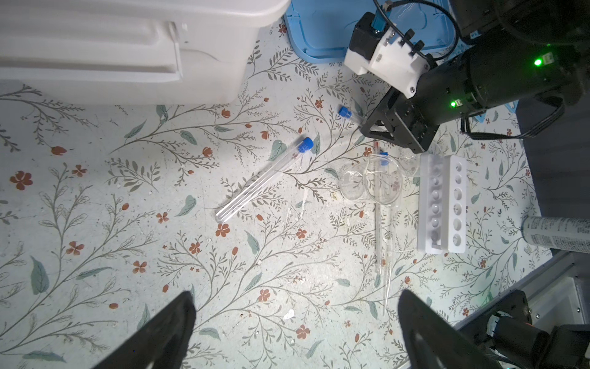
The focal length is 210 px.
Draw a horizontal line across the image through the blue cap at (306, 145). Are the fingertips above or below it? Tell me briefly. In the image, the fingertips are below the blue cap at (306, 145).
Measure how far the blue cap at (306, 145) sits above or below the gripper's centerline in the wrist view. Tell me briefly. Shift 0.4 cm up to line up.
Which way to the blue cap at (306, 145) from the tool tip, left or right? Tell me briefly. Easy: right.
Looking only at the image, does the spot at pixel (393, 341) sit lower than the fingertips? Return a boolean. True.
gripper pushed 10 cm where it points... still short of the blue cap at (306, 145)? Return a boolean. True
